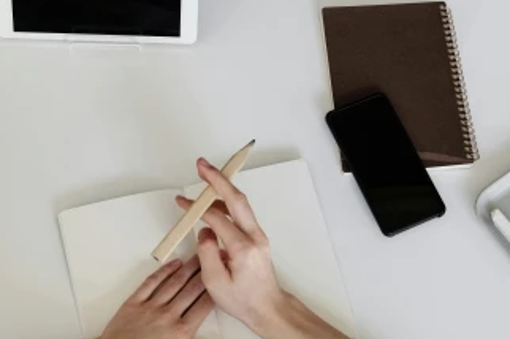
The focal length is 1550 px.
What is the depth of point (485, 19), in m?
1.776
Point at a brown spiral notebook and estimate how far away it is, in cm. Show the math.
Location: (406, 73)
Edges: (346, 7), (477, 159)
Size in pixels = √((477 − 346)² + (159 − 7)²) = 201 px
Physical size ≈ 22.6 cm
Distance from the camera = focal length × physical size ÷ size in pixels = 1550 × 22.6 ÷ 201 = 174.3 cm
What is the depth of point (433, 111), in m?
1.706
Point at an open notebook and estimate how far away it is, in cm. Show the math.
Location: (154, 214)
Edges: (65, 255), (334, 255)
Size in pixels = 334 − 65 = 269 px
Physical size ≈ 28.4 cm
Distance from the camera = focal length × physical size ÷ size in pixels = 1550 × 28.4 ÷ 269 = 163.6 cm
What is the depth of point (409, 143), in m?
1.681
